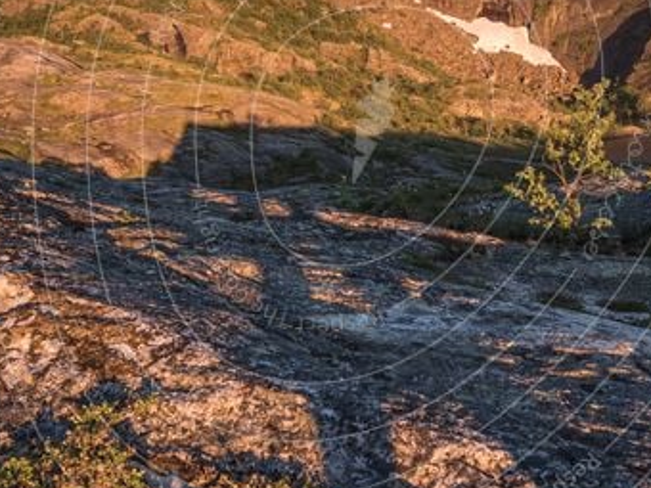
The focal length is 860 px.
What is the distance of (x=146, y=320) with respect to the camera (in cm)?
907

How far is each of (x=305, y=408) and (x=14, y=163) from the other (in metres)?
7.19

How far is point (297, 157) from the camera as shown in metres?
48.4

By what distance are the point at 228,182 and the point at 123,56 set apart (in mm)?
28042

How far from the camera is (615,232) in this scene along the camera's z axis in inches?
923

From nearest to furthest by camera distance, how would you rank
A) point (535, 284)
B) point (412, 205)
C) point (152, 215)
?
point (152, 215)
point (535, 284)
point (412, 205)

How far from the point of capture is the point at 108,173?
3759 centimetres

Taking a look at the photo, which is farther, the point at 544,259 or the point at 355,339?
the point at 544,259

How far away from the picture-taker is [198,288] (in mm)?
10795

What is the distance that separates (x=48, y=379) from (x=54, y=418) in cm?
53

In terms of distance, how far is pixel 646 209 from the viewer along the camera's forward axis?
84.4ft

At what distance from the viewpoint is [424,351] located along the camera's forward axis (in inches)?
402

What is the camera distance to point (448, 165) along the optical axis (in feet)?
195

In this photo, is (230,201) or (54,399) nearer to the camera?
(54,399)

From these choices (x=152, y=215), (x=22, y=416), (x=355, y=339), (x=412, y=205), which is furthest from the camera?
(x=412, y=205)

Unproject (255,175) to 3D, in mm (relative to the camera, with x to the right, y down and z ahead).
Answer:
(-3551, -3595, 44270)

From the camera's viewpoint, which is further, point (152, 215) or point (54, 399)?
point (152, 215)

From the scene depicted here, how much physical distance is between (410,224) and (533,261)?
2.83m

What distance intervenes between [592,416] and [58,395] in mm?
5277

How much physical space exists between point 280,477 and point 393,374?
234cm

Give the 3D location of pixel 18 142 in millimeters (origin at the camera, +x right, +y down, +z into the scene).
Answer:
(-13173, -4425, 37483)

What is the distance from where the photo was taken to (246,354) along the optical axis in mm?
9002

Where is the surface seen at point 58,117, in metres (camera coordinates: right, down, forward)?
(-13.40, -6.43, 43.69)
